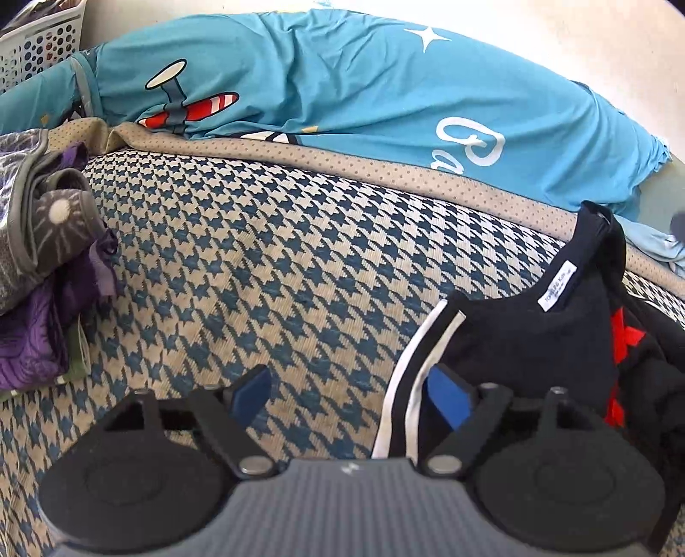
Compute the depth of the spot at pixel [344, 160] in camera coordinates. (in centimeters) A rough figure will do.
30

Would you say the spot at pixel [135, 385] or the spot at pixel [369, 158] is farther from the camera?
spot at pixel [369, 158]

Say whether the spot at pixel [406, 179] is located less than 50 cm from the camera that shot this. Return a boolean.
true

Depth of the spot at pixel [162, 173] from the viewer, in centimeters? A rough figure will do.
28

What depth does the camera see the spot at pixel [456, 130] at, in centimeters? A rough figure will do.
29

